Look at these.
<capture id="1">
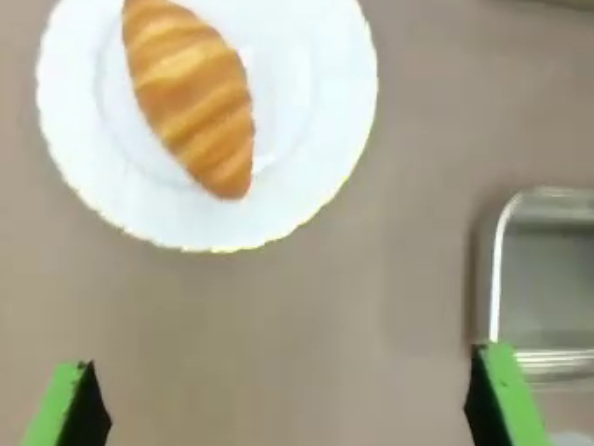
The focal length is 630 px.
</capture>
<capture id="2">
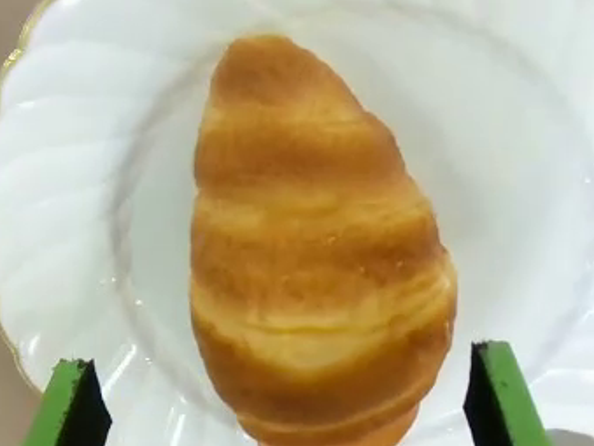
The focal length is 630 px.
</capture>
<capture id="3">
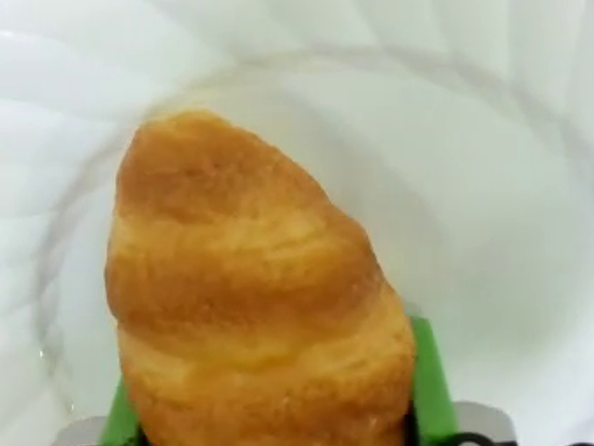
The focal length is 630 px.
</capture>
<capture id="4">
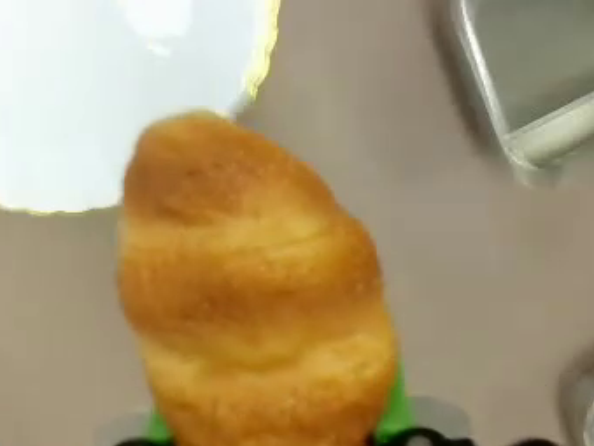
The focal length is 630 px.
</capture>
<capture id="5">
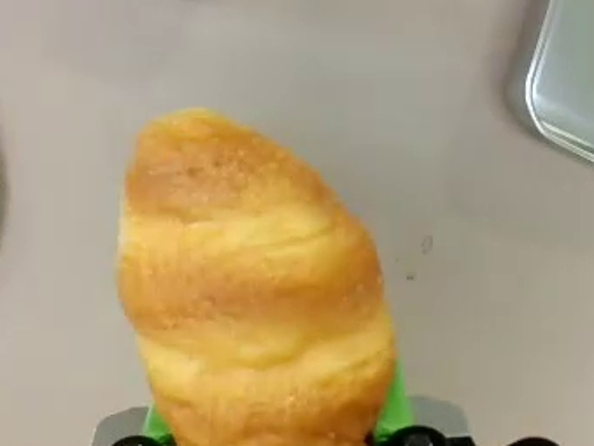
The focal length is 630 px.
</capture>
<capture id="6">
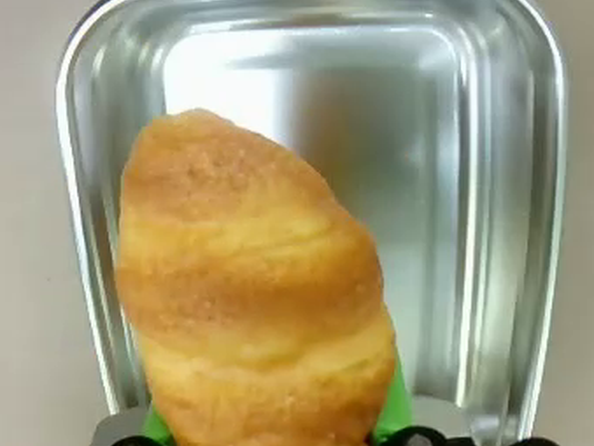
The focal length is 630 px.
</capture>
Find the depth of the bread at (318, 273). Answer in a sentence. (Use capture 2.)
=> Looking through the camera, the bread at (318, 273) is about 13.7 cm away.
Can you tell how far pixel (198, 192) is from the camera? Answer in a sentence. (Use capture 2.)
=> Pixel (198, 192) has a depth from the camera of 14.6 cm.
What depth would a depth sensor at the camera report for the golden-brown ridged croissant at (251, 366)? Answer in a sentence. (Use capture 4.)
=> From where the picture was taken, the golden-brown ridged croissant at (251, 366) is about 9.9 cm away.
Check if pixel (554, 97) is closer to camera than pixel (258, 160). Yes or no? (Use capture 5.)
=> no
